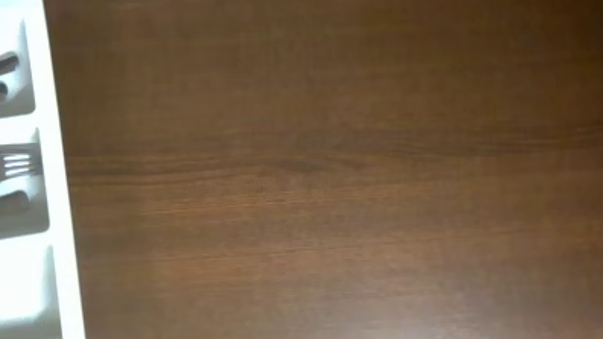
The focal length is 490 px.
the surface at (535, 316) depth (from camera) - 50.1 cm
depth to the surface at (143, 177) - 44.9 cm
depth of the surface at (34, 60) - 40.2 cm
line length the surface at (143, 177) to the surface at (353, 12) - 26.7 cm
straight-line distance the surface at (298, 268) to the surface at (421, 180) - 14.9 cm
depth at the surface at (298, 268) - 46.4 cm
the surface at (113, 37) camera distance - 46.5 cm
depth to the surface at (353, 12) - 51.6 cm
